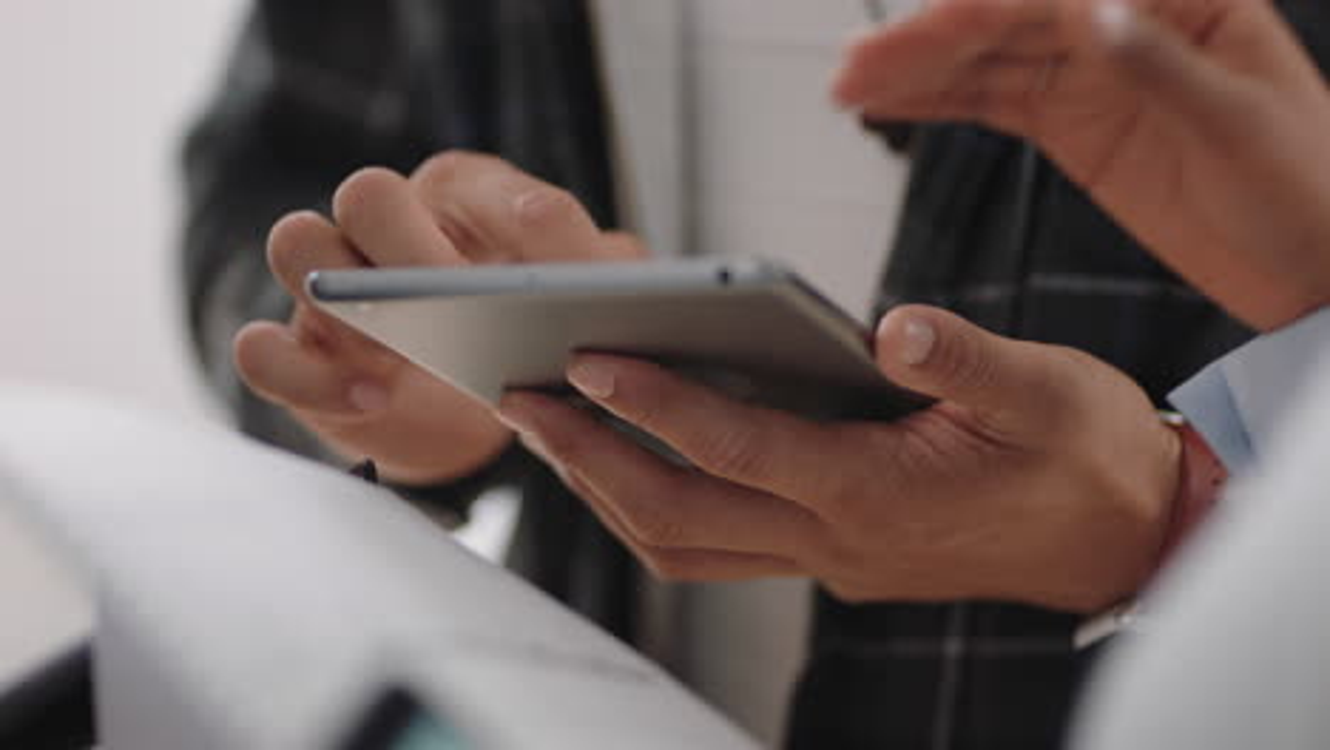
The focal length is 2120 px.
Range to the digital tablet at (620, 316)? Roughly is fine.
23 in
